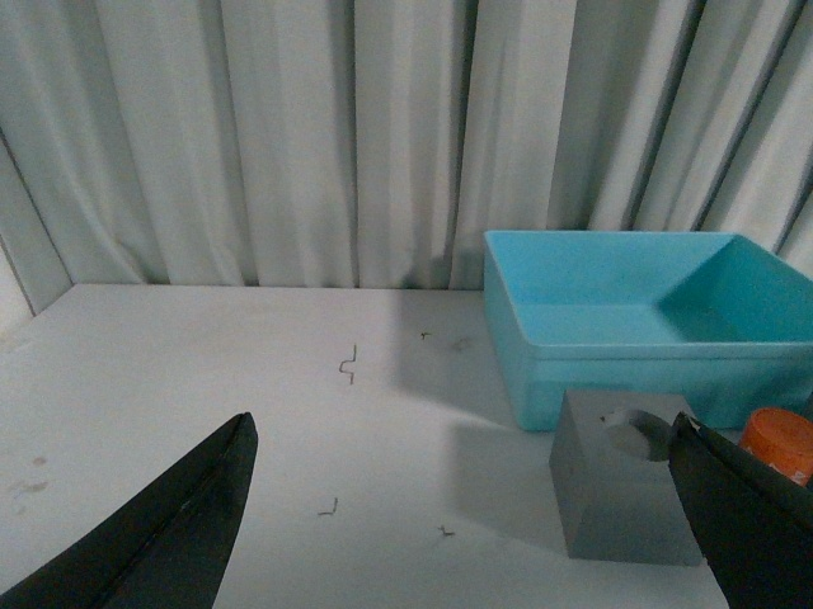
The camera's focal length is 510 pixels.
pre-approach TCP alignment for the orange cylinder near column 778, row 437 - right by 24.9 cm, down by 18.0 cm
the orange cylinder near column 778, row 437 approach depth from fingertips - 18.0 cm
